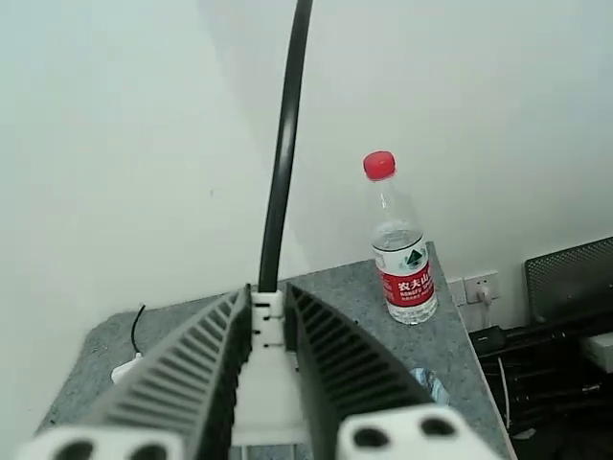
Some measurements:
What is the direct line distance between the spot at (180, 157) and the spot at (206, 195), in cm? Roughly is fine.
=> About 6 cm, straight-line.
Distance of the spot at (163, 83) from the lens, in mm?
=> 518 mm from the camera.
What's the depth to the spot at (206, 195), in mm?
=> Somewhere near 598 mm.
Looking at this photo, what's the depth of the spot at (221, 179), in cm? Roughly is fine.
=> Approximately 59 cm.
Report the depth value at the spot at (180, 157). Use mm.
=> 568 mm, roughly.
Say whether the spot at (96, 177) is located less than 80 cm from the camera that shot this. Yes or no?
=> yes
